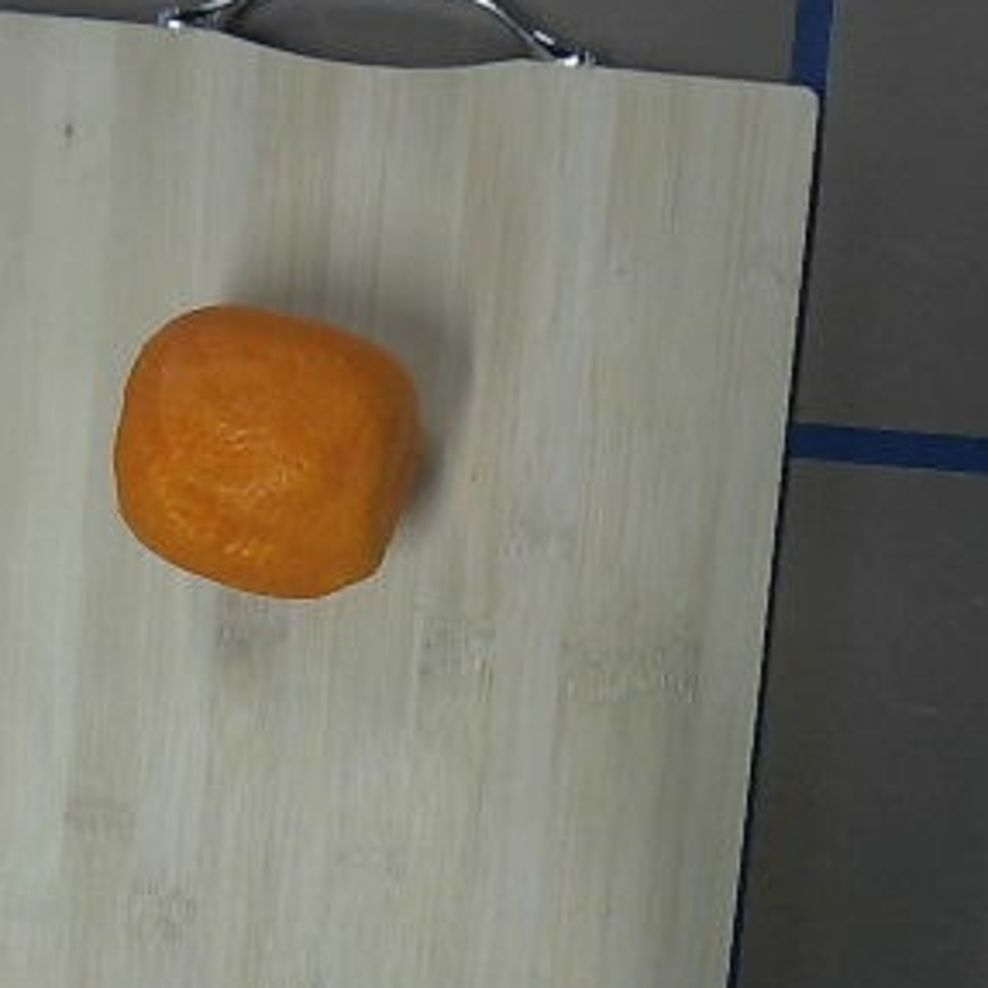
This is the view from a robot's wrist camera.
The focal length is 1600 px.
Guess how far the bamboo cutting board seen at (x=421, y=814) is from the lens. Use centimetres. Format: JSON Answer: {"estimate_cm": 44.9}
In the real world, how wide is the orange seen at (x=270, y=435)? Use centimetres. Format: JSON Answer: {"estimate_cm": 7.1}
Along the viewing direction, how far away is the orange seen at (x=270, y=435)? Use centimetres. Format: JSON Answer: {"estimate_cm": 36.9}
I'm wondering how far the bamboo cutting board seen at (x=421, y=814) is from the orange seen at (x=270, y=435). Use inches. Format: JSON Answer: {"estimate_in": 5.2}
